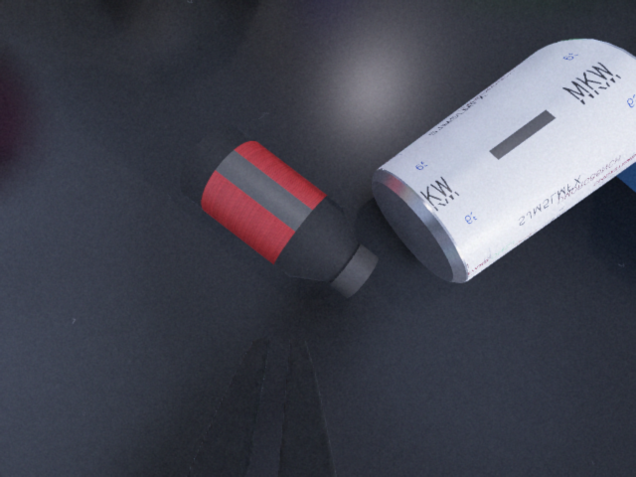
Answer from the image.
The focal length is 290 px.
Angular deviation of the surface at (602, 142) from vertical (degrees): 71
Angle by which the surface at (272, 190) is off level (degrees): 20
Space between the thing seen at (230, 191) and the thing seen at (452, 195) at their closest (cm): 2
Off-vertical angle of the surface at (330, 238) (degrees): 56
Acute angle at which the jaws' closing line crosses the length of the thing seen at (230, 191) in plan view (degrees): 37
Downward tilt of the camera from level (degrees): 88
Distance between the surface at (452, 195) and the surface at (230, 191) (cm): 10
